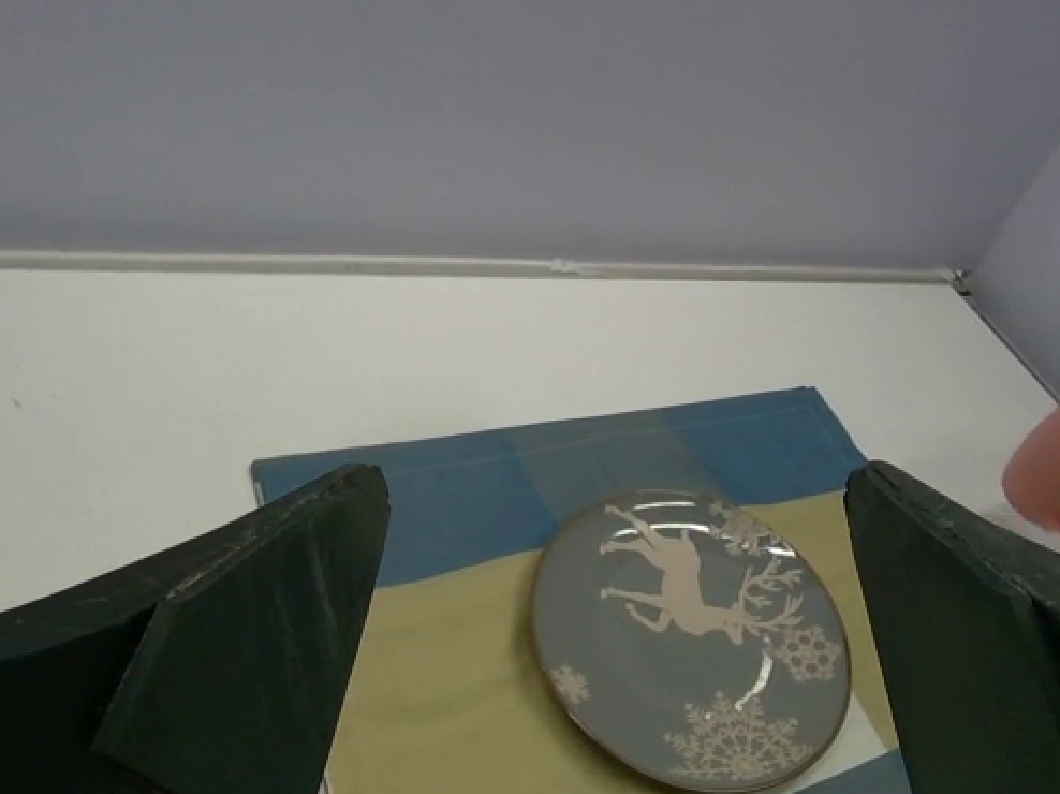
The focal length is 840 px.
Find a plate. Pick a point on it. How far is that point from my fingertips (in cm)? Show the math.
Where the fingertips would meet: pixel (616, 470), depth ≈ 14.9 cm
Plate: pixel (689, 636), depth ≈ 53.6 cm
Ahead = object depth - fingertip depth = 53.6 - 14.9 = 38.7 cm
Right of the fingertips ≈ 3.1 cm
Down from the fingertips ≈ 14.8 cm
Total distance = √(ahead² + right² + down²) = √(38.7² + 3.1² + 14.8²) = 41.5 cm
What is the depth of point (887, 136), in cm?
85.7
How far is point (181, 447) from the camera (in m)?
0.534
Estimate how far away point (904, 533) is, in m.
0.119
